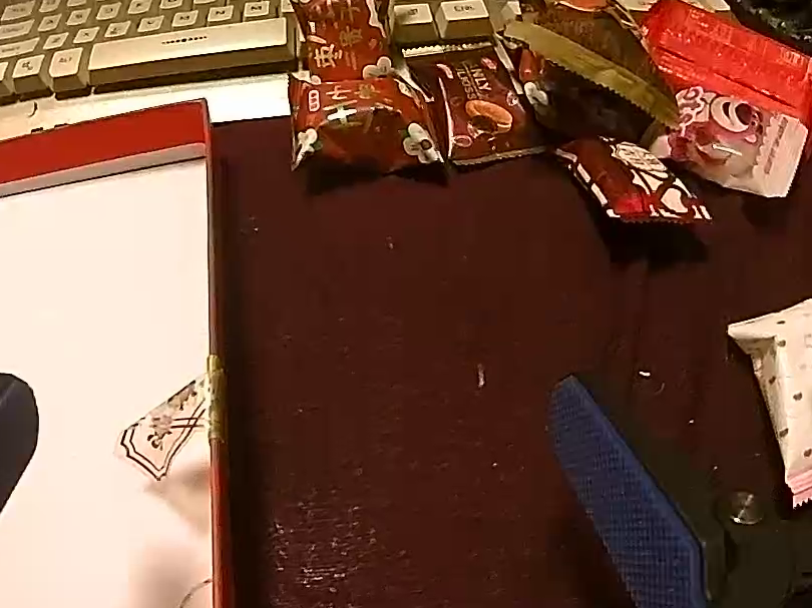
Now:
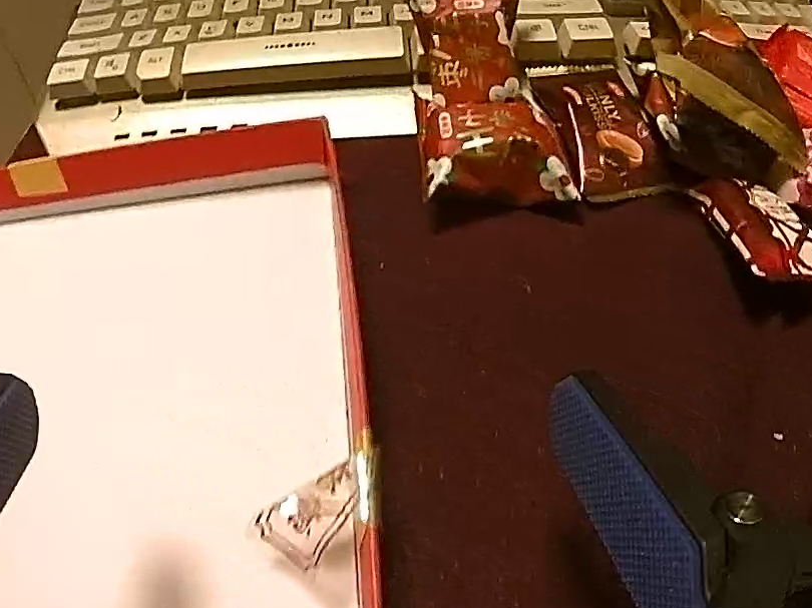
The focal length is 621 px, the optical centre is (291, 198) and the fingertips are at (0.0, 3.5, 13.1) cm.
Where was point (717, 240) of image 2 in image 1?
[581, 192]
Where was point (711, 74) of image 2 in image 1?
[564, 37]
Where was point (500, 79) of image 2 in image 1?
[373, 59]
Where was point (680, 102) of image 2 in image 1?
[543, 68]
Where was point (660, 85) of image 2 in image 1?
[529, 56]
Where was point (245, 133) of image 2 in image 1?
[135, 119]
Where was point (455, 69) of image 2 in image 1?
[330, 52]
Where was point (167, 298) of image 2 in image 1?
[65, 267]
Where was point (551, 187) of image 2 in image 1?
[414, 152]
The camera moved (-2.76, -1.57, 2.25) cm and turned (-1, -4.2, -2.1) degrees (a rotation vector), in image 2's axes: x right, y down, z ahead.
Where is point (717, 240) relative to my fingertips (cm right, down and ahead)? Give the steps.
Same point in image 1: (581, 192)
Lens distortion: too large to triangulate
Depth by eye: about 18.7 cm
Right of the camera: about 15.5 cm
Down from the camera: about 1.5 cm
Offset = (right, down, depth) - fingertips = (15.5, 1.5, 18.7) - (0.0, 3.5, 13.1) = (15.5, -2.0, 5.6) cm
Between the fingers? no
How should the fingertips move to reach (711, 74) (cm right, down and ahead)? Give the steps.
Same point in image 1: (564, 37)
Lens distortion: too large to triangulate
Depth by eye: about 17.2 cm
Right of the camera: about 14.2 cm
Down from the camera: about -4.2 cm
Offset = (right, down, depth) - fingertips = (14.2, -4.2, 17.2) - (0.0, 3.5, 13.1) = (14.2, -7.7, 4.1) cm
Between the fingers? no
